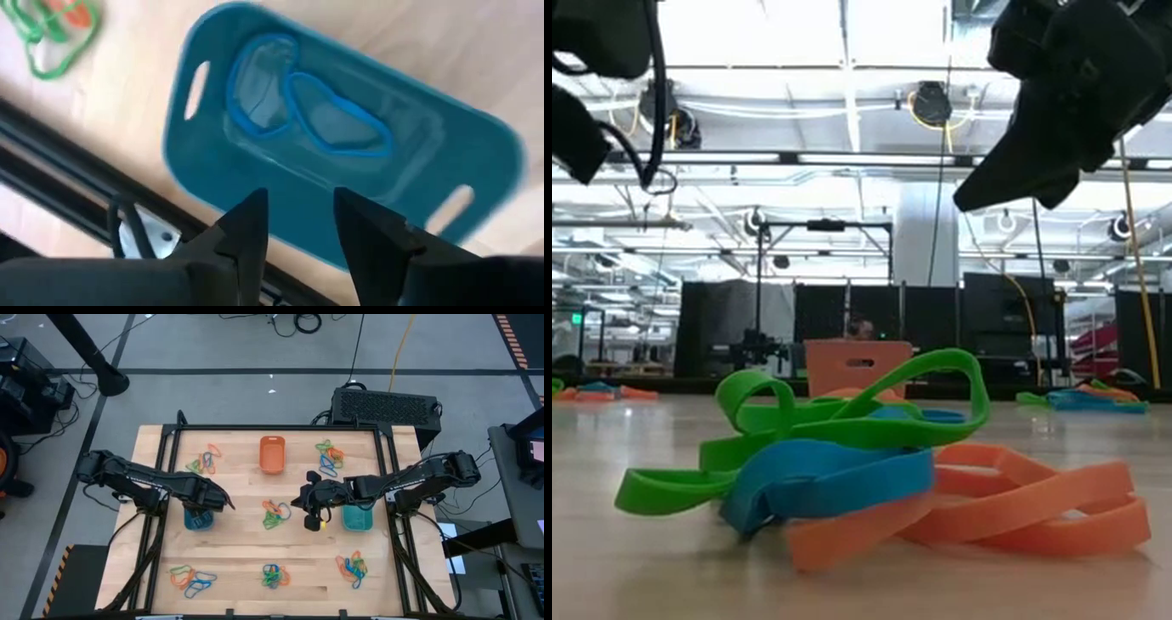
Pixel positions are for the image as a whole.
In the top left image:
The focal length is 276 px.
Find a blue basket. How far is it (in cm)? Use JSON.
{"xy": [340, 161], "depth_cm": 18.7}
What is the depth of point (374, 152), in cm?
17.9
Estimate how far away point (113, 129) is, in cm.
22.2
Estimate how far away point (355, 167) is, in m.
0.186
